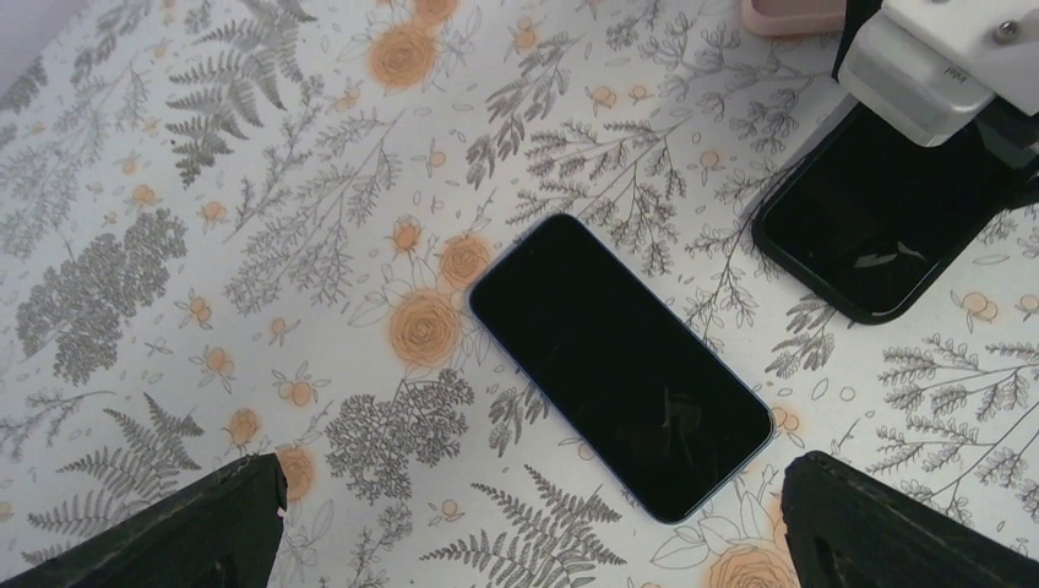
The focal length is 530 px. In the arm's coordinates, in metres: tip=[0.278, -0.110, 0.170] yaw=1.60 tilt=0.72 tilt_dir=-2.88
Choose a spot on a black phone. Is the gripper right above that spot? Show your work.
Black phone: pixel (669, 417)
Going straight down, the gripper lands at: (598, 452)
Error right in the picture ≈ 0.032 m
Error up in the picture ≈ 0.015 m
Picture right, in the arm's axes = (cos(yaw), sin(yaw)) = (cos(1.60), sin(1.60)) = (-0.029, 1.000)
Picture up, in the arm's axes = (-sin(yaw), cos(yaw)) = (-1.000, -0.029)
Move = error right × picture right + error up × picture up = 0.032 × (-0.029, 1.000) + 0.015 × (-1.000, -0.029) = (-0.016, 0.032) m
New position = tip + move = (0.278, -0.110) + (-0.016, 0.032) = (0.262, -0.078) m
Distance to move = √((-0.016)² + 0.032²) = 0.036 m
Lined up (within 0.02 m)? 0.036 ≥ 0.02, so no
